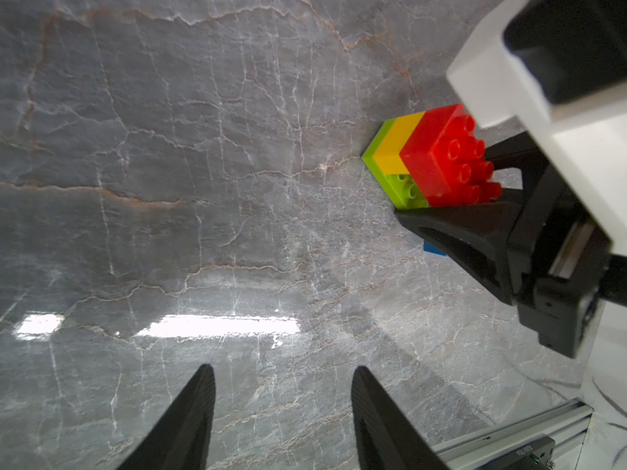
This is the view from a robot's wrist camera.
In end-effector terms, how much left/right and up/down until the tool tip points at the lime-green brick at pixel (402, 187)? Tell me briefly.
Roughly 82 mm right and 34 mm up.

Where does the yellow brick at pixel (396, 142) sit laterally compared with the fingertips? Tell me briefly.
Looks like 69 mm right.

How far sideways must you move the gripper to be aligned with the red brick at pixel (439, 154)? Tell me briefly.
86 mm right, roughly.

Along the viewing direction, how far away is the red brick at pixel (439, 154)? Answer in a sentence.
It's about 142 mm away.

